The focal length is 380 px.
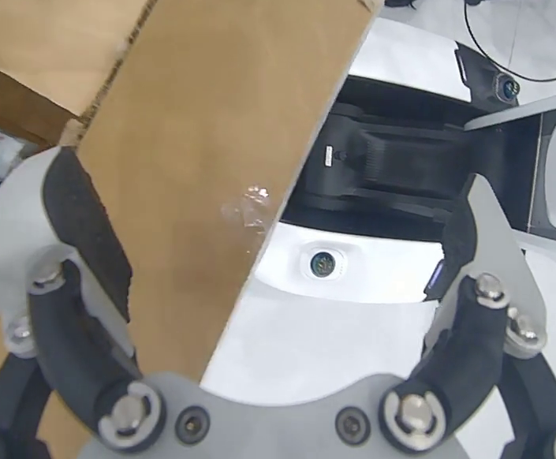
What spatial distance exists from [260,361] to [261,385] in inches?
2.70

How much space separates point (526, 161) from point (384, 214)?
0.283 meters

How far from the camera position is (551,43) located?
1.229m

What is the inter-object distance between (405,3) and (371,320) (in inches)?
37.66

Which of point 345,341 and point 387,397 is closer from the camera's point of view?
point 387,397

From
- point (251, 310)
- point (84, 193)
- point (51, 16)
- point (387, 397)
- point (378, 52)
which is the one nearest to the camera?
point (387, 397)

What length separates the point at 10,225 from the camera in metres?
0.084

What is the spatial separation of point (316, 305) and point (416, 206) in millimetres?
469

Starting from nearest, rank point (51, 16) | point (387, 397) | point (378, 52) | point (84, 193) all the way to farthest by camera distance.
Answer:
point (387, 397), point (84, 193), point (51, 16), point (378, 52)

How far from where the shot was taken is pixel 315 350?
3.819 feet

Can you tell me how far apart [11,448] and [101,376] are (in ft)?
0.075

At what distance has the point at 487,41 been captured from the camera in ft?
3.800

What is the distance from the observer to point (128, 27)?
0.213m

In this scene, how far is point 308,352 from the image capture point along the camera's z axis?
3.803 feet

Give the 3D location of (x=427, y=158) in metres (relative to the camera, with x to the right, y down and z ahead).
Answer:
(0.309, -0.144, 0.768)

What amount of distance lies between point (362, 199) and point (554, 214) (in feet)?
1.291

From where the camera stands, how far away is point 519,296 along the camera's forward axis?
89 mm

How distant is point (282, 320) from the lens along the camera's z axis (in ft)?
3.674

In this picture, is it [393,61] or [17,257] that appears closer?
[17,257]

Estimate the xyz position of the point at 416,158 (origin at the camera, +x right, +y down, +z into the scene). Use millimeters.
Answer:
(288, -147, 773)

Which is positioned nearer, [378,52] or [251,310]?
[378,52]

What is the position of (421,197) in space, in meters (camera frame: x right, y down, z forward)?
(0.301, -0.066, 0.790)

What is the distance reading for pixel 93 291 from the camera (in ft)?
0.287
